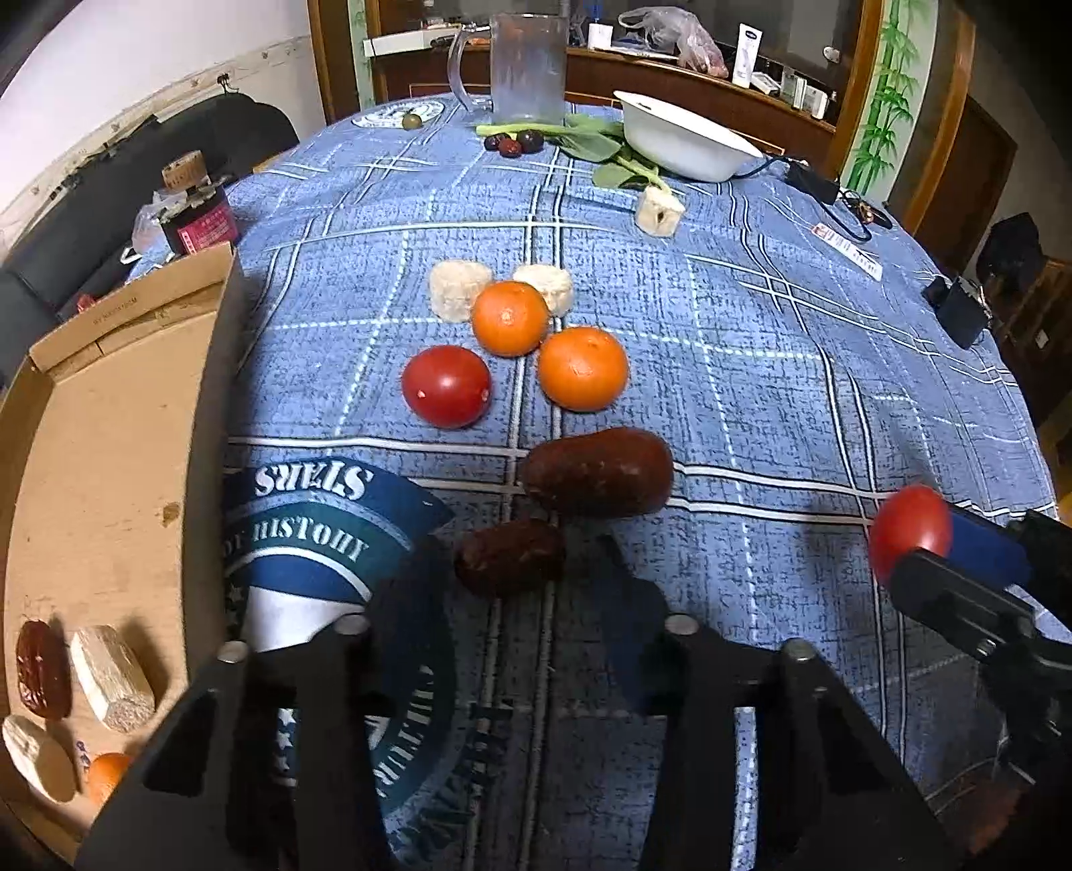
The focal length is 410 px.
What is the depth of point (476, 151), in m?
0.323
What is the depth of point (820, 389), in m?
0.163
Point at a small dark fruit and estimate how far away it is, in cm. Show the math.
Position in the image: (510, 557)
Edge pixels: (500, 522), (520, 594)
Apparent span = √((520 - 500)² + (594 - 522)²) = 75 px
True span ≈ 2.2 cm
Distance from the camera = focal length · true span / apparent span = 410 · 2.2 / 75 = 12.0 cm
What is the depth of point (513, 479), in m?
0.142
